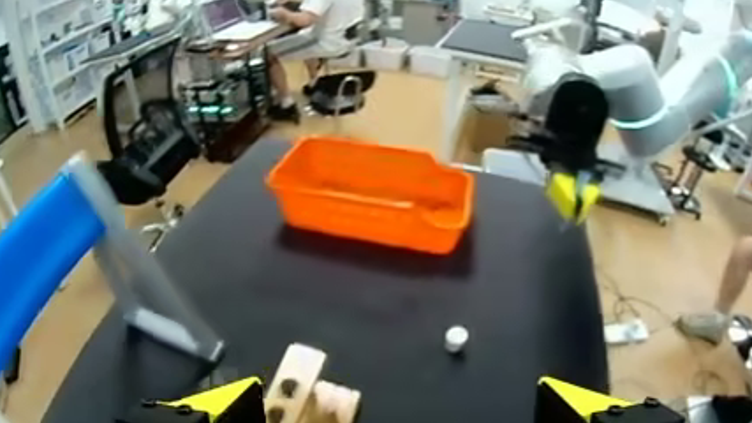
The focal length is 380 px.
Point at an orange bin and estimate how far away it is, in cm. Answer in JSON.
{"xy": [330, 201], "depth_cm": 50.9}
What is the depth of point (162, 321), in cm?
41.5
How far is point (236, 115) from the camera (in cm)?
233.0
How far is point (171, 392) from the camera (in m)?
0.361
